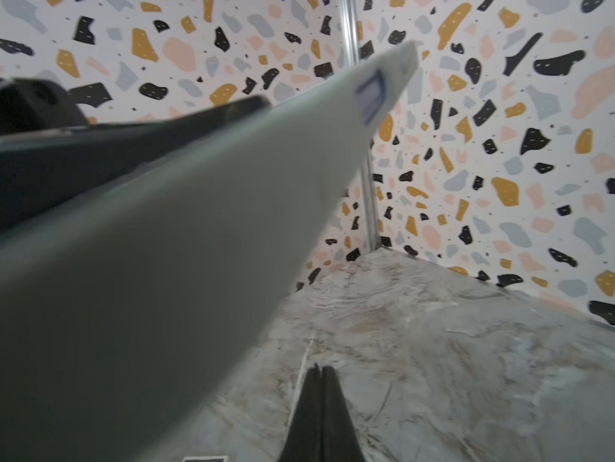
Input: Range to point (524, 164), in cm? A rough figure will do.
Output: 44
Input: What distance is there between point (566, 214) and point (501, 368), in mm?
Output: 267
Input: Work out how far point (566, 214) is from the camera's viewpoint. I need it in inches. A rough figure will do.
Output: 16
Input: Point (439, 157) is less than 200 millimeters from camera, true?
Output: No
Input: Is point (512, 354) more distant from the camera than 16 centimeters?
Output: Yes
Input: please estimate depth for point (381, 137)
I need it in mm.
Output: 702
